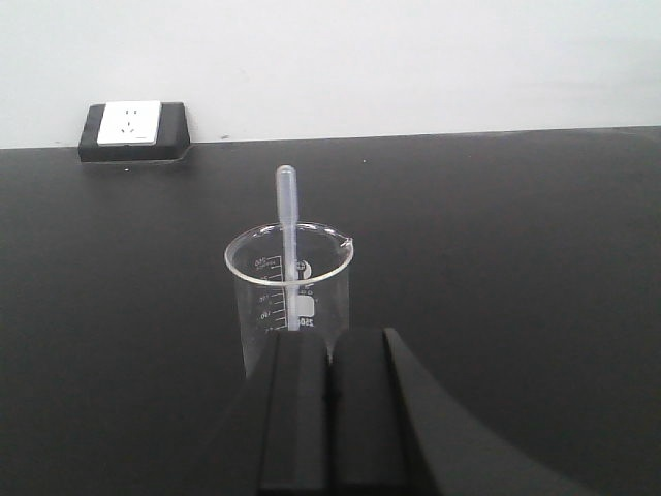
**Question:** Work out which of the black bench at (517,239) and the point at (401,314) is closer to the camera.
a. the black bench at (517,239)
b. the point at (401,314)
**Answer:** b

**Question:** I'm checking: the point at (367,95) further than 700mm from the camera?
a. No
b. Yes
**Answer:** b

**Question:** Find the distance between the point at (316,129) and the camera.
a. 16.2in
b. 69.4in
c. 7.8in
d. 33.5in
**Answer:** d

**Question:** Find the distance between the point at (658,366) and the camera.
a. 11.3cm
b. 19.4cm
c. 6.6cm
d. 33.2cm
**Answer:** d

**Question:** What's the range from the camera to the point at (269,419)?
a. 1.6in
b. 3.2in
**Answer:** b

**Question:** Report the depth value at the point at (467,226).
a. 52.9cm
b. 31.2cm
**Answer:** a

